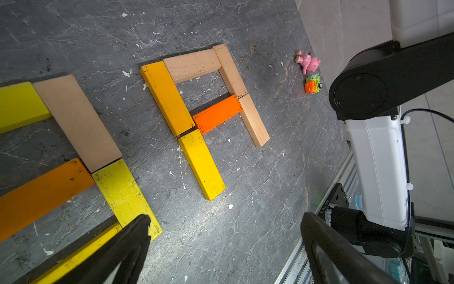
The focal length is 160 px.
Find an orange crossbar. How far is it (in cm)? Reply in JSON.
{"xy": [217, 113], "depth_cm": 24.4}
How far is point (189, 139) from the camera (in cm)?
21.2
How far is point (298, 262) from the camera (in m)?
0.309
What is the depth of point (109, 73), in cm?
18.6
